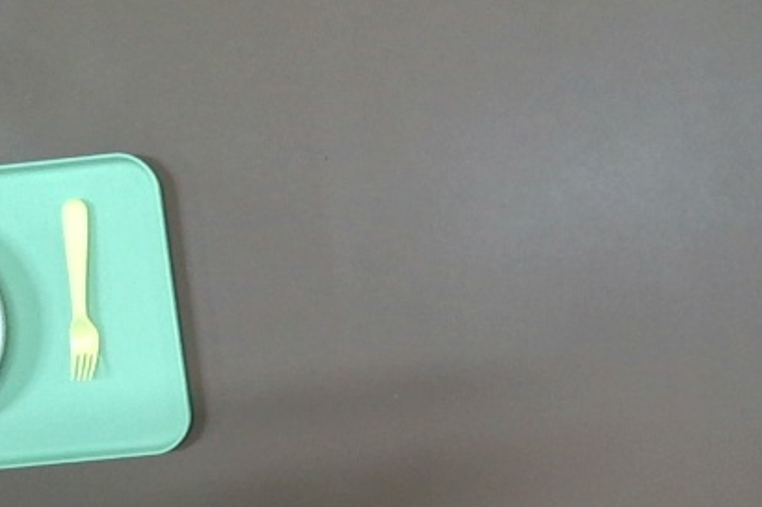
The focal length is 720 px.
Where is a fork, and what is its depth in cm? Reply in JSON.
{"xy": [77, 288], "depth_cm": 62.9}
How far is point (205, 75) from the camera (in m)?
0.613
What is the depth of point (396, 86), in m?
0.612
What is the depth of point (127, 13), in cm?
60.9
